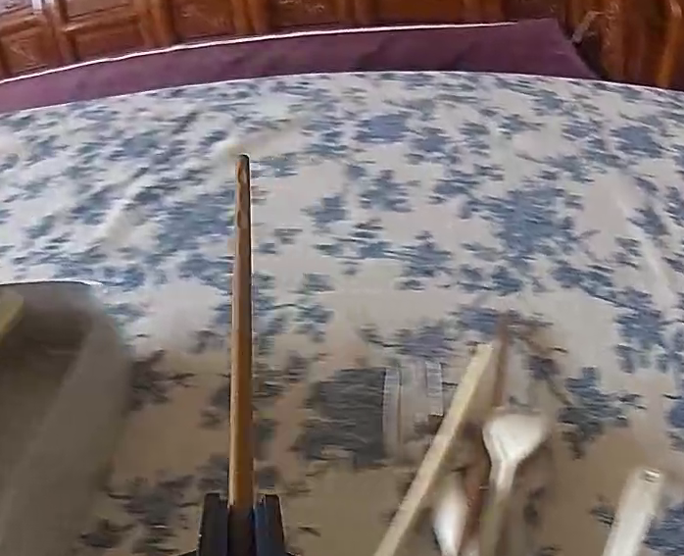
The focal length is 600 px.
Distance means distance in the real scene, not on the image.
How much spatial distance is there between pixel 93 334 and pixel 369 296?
6.16 inches

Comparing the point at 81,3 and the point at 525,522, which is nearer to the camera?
the point at 525,522

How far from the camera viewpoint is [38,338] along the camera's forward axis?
31.8 centimetres

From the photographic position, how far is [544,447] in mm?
259

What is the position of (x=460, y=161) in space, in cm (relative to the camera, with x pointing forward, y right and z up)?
(46.6, 9.4, 9.3)

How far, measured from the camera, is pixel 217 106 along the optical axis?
0.600 m

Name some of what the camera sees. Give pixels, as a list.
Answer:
- tray [48, 412]
- darker brown chopstick [241, 392]

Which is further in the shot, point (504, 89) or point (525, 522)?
point (504, 89)

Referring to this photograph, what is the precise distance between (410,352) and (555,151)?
26.1cm

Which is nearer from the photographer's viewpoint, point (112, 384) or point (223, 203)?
point (112, 384)

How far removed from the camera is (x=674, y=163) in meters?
0.461

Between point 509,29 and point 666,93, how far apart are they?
1.877 feet

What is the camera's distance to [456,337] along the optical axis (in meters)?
0.316

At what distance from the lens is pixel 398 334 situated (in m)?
0.321

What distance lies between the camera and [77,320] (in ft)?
0.999

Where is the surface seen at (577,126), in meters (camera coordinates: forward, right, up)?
(0.511, 0.217, 0.141)

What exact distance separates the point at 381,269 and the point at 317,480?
0.149m

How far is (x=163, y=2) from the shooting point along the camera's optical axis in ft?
4.004
